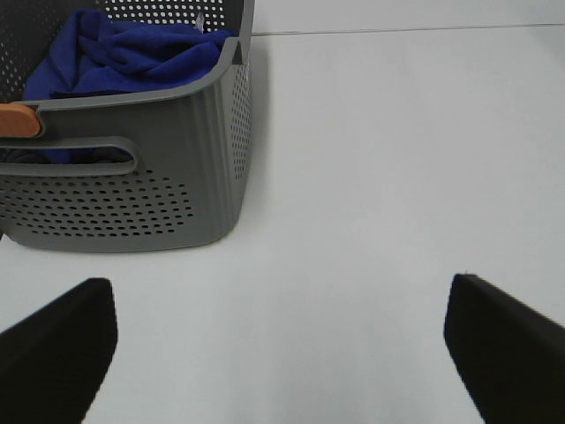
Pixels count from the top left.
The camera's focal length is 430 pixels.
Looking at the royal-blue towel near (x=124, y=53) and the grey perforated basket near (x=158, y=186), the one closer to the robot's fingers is the grey perforated basket.
